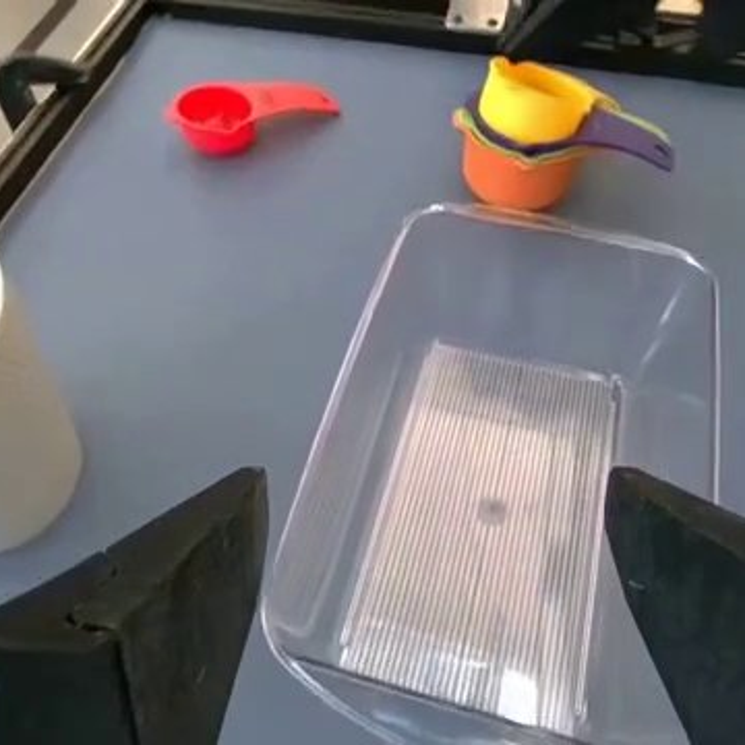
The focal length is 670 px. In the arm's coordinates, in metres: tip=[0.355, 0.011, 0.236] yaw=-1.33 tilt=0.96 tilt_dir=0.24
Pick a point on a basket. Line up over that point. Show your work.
Basket: at (485, 508)
Spot straight below the gripper: (401, 722)
Offset right in the picture ≈ 0.046 m
Offset up in the picture ≈ 0.102 m
Picture right, in the arm's axes = (cos(yaw), sin(yaw)) = (cos(-1.33), sin(-1.33)) = (0.238, -0.971)
Picture up, in the arm's axes = (-sin(yaw), cos(yaw)) = (0.971, 0.238)
Move = offset right * picture right + offset up * picture up = 0.046 * (0.238, -0.971) + 0.102 * (0.971, 0.238) = (0.110, -0.020) m
New position = tip + move = (0.355, 0.011) + (0.110, -0.020) = (0.465, -0.009) m
Length of the move = sqrt(0.110^2 + (-0.020)^2) = 0.112 m
Lined up to begin with (within 0.02 m)? 0.112 >= 0.02, so no
